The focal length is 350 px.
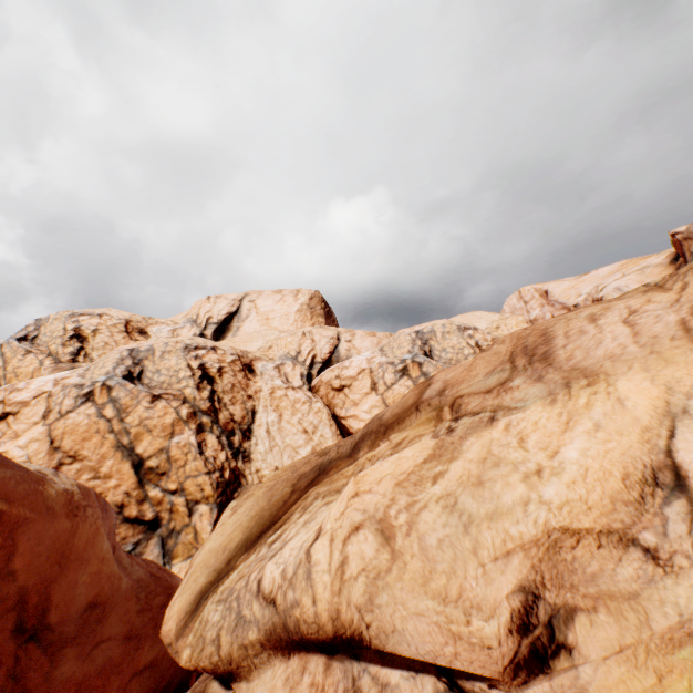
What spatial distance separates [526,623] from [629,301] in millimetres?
7397

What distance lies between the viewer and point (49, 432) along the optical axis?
997 inches

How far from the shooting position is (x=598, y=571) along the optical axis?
3976 millimetres

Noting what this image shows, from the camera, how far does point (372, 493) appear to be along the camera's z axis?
4.66m

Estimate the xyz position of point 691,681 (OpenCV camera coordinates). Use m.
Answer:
(3.53, 3.43, 3.62)

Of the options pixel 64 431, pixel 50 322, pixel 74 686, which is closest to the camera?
pixel 74 686

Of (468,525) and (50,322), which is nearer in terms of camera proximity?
(468,525)

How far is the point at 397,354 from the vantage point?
39563mm

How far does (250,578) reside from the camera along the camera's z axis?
6.15 metres

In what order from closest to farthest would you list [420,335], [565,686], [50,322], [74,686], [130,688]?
[565,686] < [74,686] < [130,688] < [420,335] < [50,322]

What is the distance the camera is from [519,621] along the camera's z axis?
388 cm

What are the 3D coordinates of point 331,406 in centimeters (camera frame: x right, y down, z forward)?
(-161, 658, 3845)

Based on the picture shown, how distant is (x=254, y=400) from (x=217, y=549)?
2672 centimetres

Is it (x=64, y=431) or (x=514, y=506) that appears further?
(x=64, y=431)

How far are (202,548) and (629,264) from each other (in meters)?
47.6

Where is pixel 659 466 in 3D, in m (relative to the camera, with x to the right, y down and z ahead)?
(3.61, 1.39, 4.07)

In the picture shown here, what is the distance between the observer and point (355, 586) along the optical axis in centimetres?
413

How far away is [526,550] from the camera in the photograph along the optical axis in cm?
405

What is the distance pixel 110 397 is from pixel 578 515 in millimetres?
30738

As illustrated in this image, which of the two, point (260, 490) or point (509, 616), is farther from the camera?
point (260, 490)

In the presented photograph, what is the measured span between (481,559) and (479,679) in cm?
132

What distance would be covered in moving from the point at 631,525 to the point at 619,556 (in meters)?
0.37

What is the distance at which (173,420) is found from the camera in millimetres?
27633
